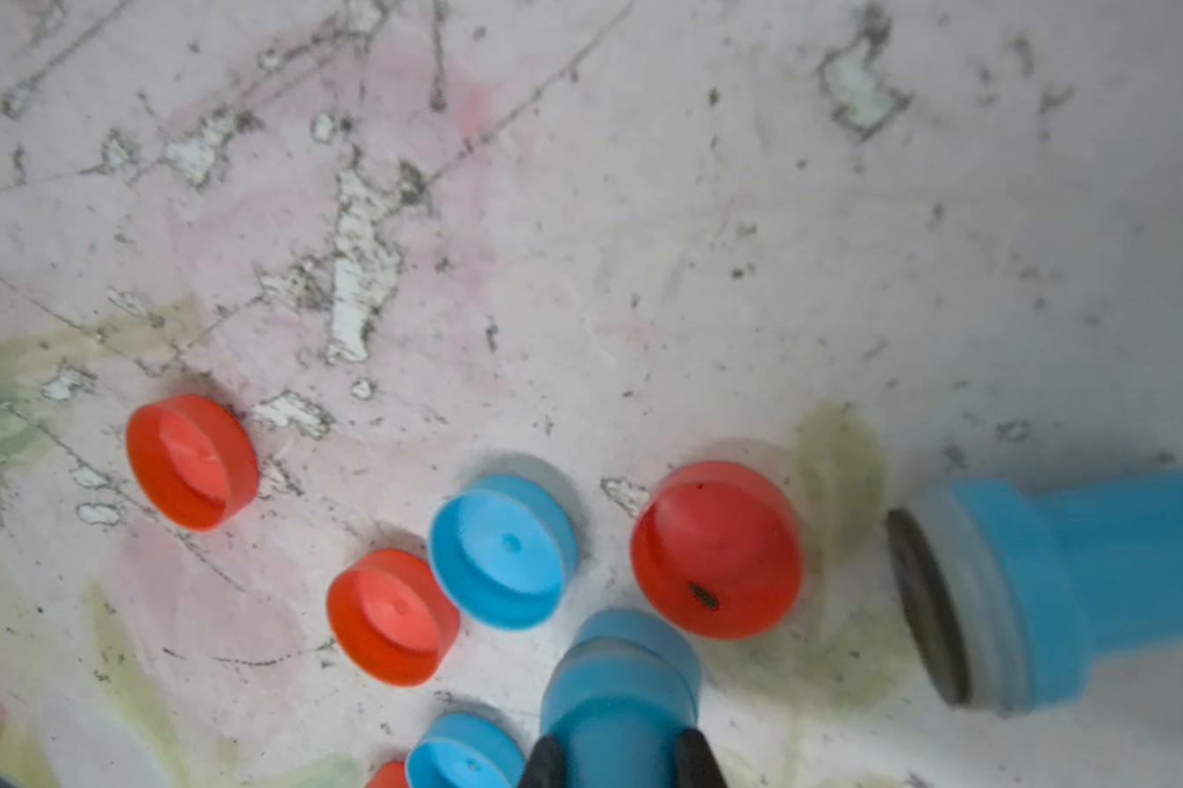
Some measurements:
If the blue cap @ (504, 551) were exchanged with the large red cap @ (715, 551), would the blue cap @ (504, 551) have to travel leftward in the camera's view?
No
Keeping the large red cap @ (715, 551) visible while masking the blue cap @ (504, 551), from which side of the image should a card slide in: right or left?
Left
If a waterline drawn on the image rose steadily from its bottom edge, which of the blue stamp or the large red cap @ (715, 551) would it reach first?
The blue stamp
